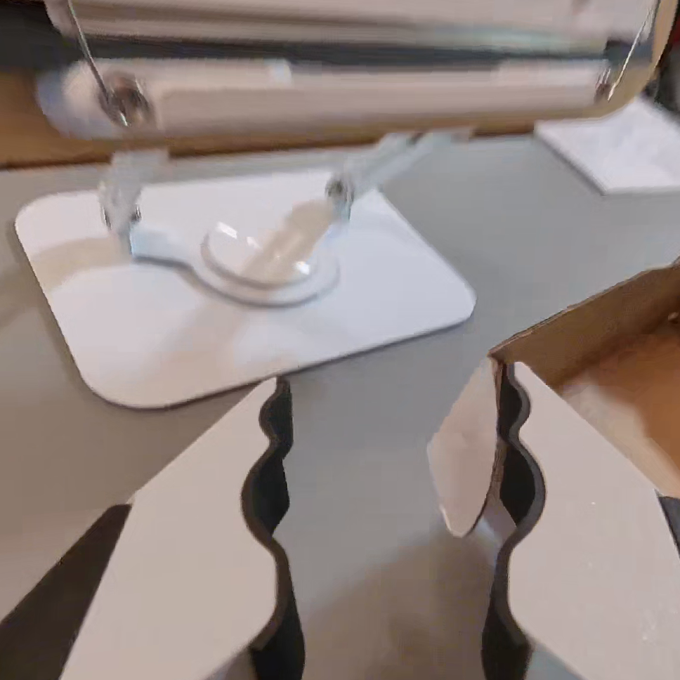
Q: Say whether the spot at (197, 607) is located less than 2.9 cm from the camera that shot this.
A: no
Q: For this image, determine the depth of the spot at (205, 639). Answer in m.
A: It's roughly 0.067 m from the lens.
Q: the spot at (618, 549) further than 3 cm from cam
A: yes
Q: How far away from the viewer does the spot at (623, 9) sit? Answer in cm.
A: It's 25.4 cm away.
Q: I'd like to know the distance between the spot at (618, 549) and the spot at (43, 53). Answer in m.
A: They're about 0.165 m apart.
